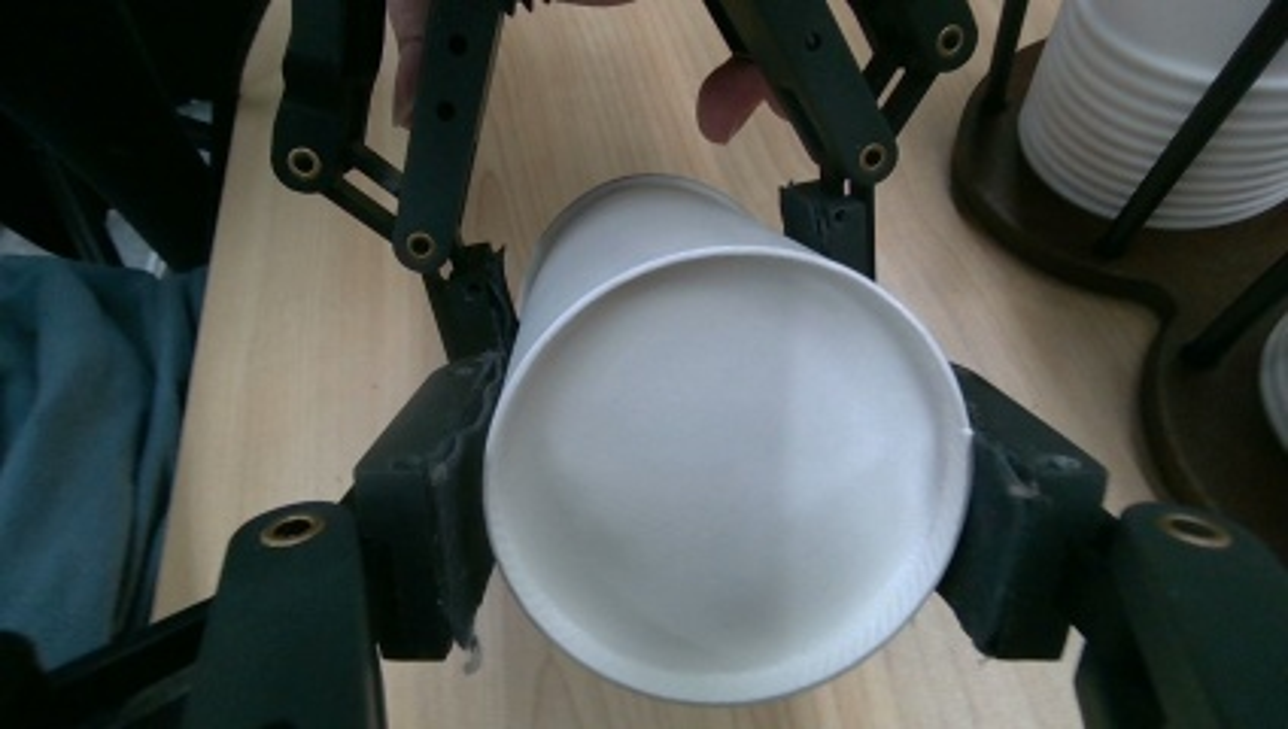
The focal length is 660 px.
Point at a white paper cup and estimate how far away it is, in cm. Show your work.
Position in the image: (727, 490)
Opposite edges: (502, 396), (962, 510)
Size in pixels = √((962 - 502)² + (510 - 396)²) = 474 px
True size ≈ 5.5 cm
Depth = focal length · true size / size in pixels = 660 · 5.5 / 474 = 7.7 cm
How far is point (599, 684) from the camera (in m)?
0.173
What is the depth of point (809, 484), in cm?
7.8
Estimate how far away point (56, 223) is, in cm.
113.2
